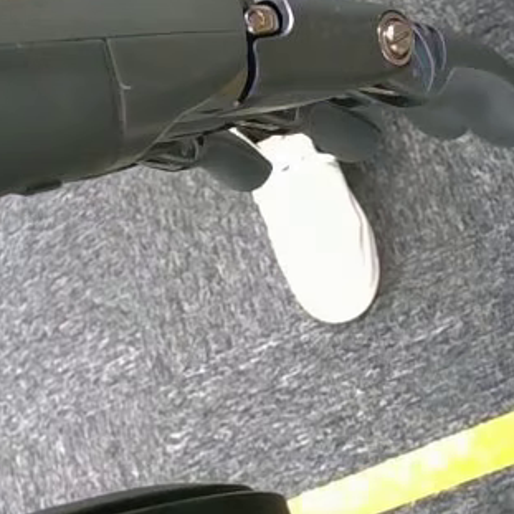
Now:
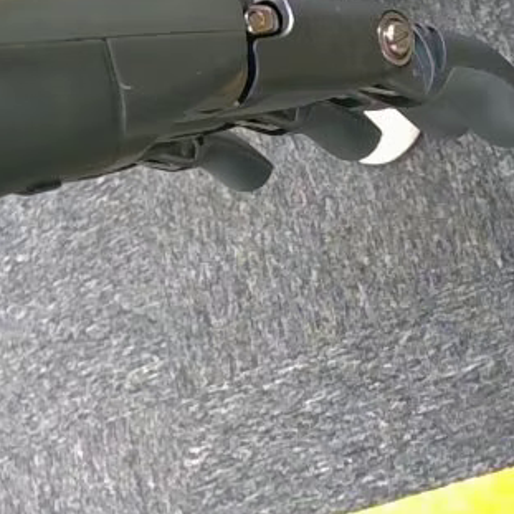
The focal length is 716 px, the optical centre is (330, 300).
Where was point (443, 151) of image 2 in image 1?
[400, 121]
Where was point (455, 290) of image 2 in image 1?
[420, 256]
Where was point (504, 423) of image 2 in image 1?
[476, 381]
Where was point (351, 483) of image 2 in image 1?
[331, 452]
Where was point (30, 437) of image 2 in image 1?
[10, 438]
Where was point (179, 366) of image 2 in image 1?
[155, 354]
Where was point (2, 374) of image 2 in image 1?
out of view
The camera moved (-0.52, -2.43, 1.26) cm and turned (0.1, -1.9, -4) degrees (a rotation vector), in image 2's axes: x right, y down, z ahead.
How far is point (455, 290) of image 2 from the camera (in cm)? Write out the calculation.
In image 1: (420, 256)
Lens distortion: small
Corrected for the turn = (420, 256) rotated by (-0.1, 1.9, 4) degrees = (447, 264)
Parallax in y = 264 - 290 = -26 px
Pixels from centre = 264 - 300 = -36 px
Depth = (focal length * move down - pixels from centre * move ahead) / parallax = (716 * (-2.43) - (-36) * 1.26) / (-26) = (-1739.88 - (-45.36)) / (-26) = -1694.52 / (-26) = 65.2 cm
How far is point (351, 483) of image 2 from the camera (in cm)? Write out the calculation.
In image 1: (331, 452)
Lens distortion: small
Corrected for the turn = (331, 452) rotated by (-0.1, 1.9, 4) degrees = (344, 454)
Parallax in y = 454 - 483 = -29 px
Pixels from centre = 454 - 300 = 154 px
Depth = (focal length * move down - pixels from centre * move ahead) / parallax = (716 * (-2.43) - 154 * 1.26) / (-29) = (-1739.88 - 194.04) / (-29) = -1933.92 / (-29) = 66.7 cm
